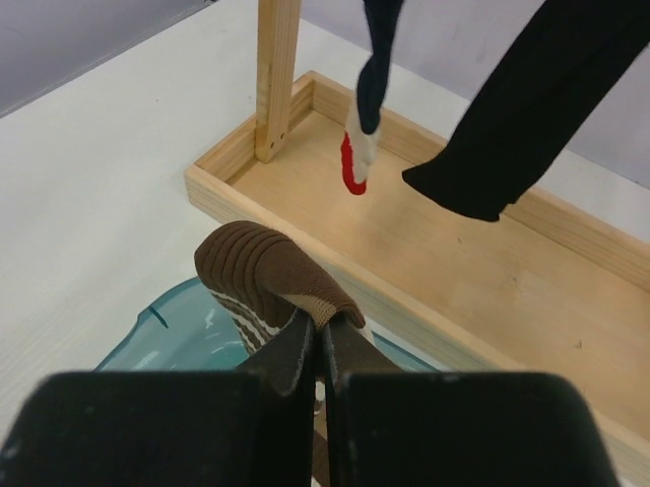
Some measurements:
| the brown striped sock at 266,269 or the spot at 198,64 nearer camera | the brown striped sock at 266,269 |
| the spot at 86,250 depth value | 39.5 cm |
| the brown striped sock at 266,269 / the spot at 246,239 distance | 1.8 cm |
| dist the spot at 273,171 to the spot at 170,209 | 12.7 cm |
| the spot at 170,209 z-depth | 43.5 cm |
| 3D distance between the spot at 86,250 and the spot at 198,64 | 32.9 cm |
